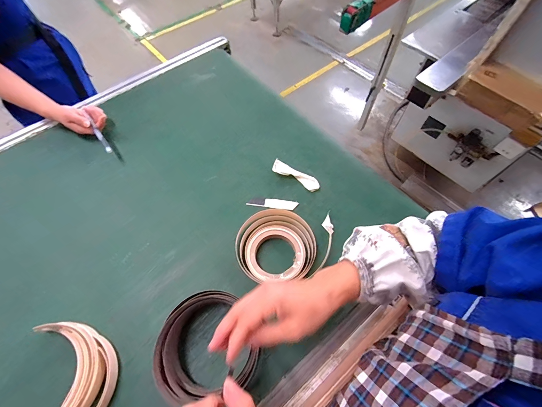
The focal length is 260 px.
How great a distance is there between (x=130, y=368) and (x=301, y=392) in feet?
0.905

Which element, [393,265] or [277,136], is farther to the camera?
[277,136]

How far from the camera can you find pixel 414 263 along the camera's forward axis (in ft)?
0.968

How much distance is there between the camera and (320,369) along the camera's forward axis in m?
0.404

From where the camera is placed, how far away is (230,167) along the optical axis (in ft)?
1.899

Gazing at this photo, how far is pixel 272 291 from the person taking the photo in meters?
0.280

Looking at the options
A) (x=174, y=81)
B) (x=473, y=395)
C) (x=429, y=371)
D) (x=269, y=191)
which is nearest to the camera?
(x=473, y=395)

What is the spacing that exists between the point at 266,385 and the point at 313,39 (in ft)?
8.656

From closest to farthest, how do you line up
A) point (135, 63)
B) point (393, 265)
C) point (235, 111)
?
1. point (393, 265)
2. point (235, 111)
3. point (135, 63)

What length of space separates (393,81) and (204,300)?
251.9 centimetres

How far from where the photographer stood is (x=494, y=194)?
1795mm

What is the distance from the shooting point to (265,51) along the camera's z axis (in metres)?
2.385

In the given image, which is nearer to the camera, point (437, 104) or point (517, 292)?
point (517, 292)

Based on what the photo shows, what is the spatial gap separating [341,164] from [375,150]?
4.632 feet

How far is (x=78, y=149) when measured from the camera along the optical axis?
61.5cm

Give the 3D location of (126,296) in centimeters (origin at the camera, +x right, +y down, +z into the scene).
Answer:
(-26.1, 16.8, 46.2)

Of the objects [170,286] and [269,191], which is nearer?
[170,286]

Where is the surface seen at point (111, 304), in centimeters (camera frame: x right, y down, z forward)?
(-28.3, 17.9, 45.6)

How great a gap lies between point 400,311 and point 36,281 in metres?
0.627

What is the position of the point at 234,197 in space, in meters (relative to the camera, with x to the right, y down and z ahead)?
(-0.079, -0.013, 0.555)

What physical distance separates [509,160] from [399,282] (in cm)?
144.1

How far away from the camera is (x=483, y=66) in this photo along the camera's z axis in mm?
633

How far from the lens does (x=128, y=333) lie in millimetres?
437
